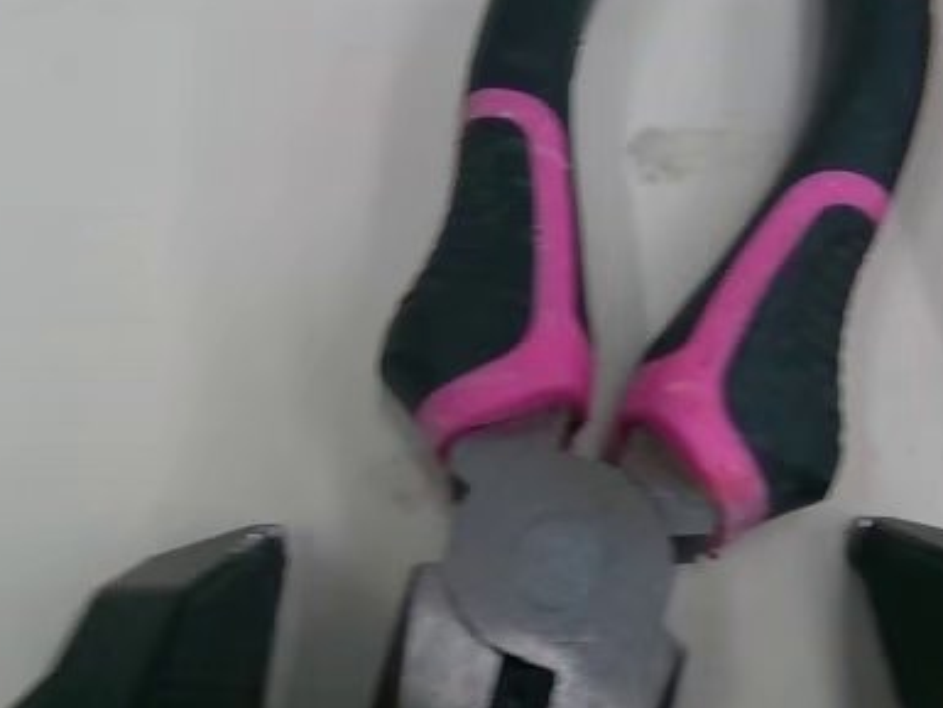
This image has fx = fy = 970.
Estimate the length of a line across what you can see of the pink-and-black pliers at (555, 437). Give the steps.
Physical size ≈ 4.1 cm
Edges: (401, 402), (822, 498)
Apparent size = √((822 − 401)² + (498 − 402)²) = 432 px
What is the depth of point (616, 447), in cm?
9.4
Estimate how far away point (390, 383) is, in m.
0.096
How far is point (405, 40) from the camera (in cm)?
12.1
